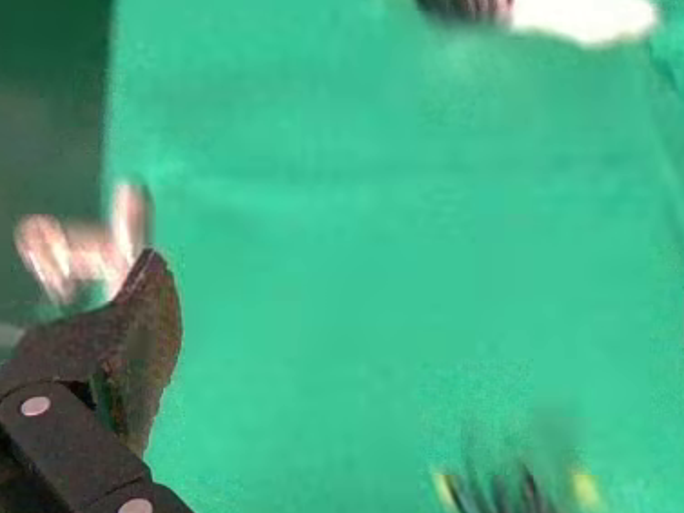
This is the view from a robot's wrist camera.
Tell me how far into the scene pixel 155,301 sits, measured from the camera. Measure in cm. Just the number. 13.2
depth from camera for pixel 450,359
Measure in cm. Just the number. 41.7
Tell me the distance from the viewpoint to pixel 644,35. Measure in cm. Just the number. 53.8
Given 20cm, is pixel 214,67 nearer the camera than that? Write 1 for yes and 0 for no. 0
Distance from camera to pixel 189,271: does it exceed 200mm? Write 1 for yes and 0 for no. 1
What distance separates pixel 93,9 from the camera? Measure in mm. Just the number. 1462
